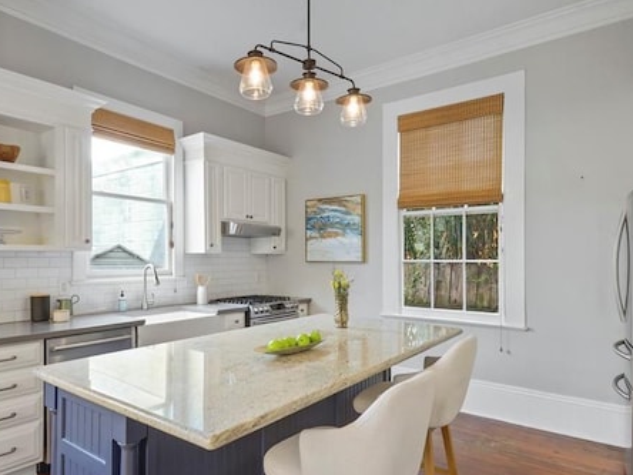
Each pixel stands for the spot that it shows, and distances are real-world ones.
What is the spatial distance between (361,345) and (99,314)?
2.27 m

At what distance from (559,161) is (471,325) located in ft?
4.88

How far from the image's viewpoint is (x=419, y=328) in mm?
2771

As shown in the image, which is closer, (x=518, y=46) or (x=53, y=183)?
(x=53, y=183)

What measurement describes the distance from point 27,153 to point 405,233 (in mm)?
3245

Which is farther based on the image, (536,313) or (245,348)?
(536,313)

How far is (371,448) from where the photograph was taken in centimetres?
137

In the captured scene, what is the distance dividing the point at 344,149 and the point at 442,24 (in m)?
1.47

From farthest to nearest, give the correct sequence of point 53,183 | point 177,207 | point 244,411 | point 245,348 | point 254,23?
1. point 177,207
2. point 254,23
3. point 53,183
4. point 245,348
5. point 244,411

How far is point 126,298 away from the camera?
12.2 ft

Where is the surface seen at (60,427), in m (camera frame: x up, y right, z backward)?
(-0.73, -0.98, -1.64)

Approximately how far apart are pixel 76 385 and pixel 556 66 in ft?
13.0

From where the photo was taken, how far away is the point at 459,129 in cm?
413

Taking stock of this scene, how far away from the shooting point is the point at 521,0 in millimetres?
3489

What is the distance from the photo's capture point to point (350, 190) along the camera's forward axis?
474cm

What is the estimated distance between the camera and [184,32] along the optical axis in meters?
3.67

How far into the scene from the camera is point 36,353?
8.32 feet

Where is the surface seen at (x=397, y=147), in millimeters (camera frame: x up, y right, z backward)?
(854, 754, -4456)

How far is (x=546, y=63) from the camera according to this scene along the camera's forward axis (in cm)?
380

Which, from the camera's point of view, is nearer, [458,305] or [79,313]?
[79,313]

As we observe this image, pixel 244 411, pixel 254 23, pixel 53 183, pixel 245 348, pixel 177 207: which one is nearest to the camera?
pixel 244 411

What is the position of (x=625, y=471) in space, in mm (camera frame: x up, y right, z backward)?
(-1453, 1898, -2947)

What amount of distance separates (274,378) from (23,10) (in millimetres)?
3197
